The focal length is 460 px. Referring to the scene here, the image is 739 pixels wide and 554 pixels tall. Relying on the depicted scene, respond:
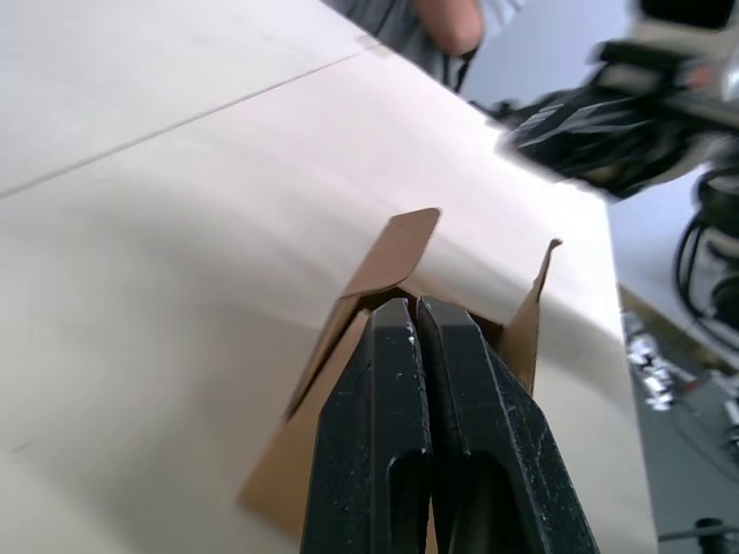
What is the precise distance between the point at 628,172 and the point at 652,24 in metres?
0.056

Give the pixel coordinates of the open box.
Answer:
(393, 260)

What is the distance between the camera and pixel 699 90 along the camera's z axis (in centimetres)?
16.5

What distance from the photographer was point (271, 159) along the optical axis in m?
0.293

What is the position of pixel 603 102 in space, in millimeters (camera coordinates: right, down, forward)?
(87, -65, 168)

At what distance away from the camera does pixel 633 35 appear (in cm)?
17.7

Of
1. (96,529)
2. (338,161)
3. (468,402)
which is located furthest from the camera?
(338,161)

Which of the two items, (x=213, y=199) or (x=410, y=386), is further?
(x=213, y=199)

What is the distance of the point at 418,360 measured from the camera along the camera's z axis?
0.228 ft

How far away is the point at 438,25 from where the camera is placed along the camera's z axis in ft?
2.765

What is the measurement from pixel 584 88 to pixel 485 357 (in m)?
0.154

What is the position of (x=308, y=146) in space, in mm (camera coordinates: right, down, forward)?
(-44, -94, 327)

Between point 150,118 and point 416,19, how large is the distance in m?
0.750

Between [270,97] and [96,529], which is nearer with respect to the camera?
[96,529]

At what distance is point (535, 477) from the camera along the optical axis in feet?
0.185

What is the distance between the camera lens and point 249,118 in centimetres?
31.3

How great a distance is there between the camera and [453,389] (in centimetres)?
6.3

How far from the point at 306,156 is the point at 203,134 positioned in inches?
2.77
